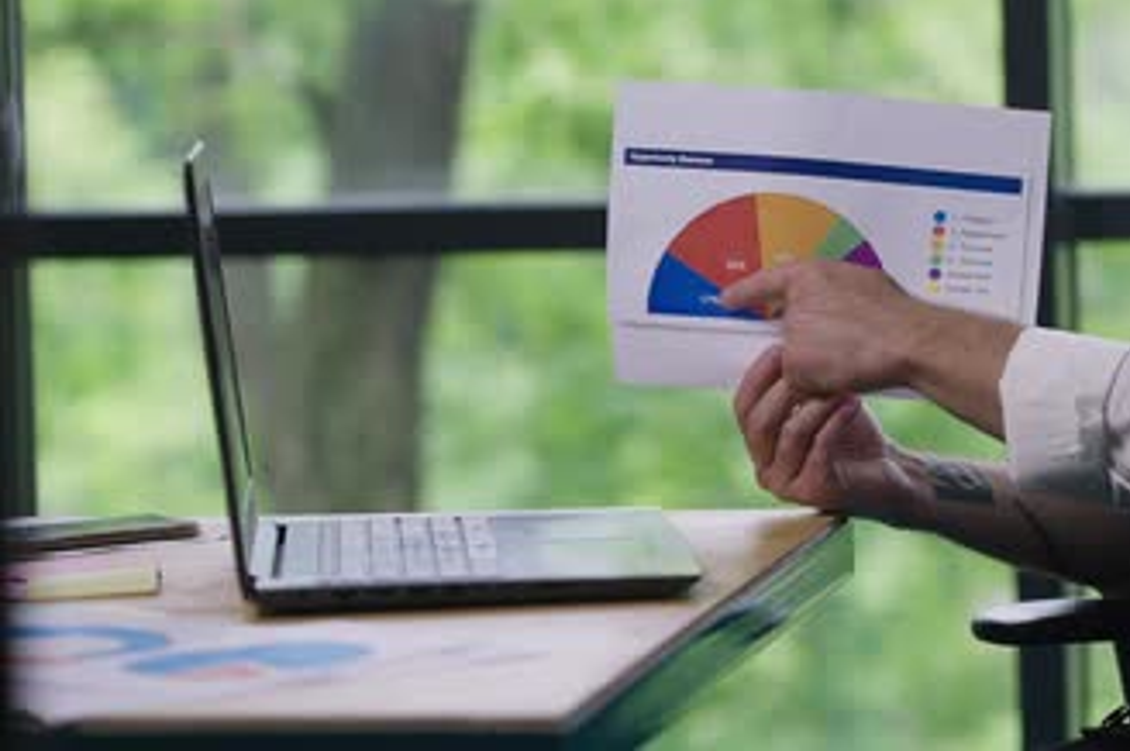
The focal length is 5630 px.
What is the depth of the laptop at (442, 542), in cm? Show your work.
Opposite edges: (182, 163), (701, 579)
True size ≈ 41.7 cm
Apparent size = sqrt((701 - 182)^2 + (579 - 163)^2) = 665 px
Depth = focal length * true size / apparent size = 5630 * 41.7 / 665 = 353.0 cm
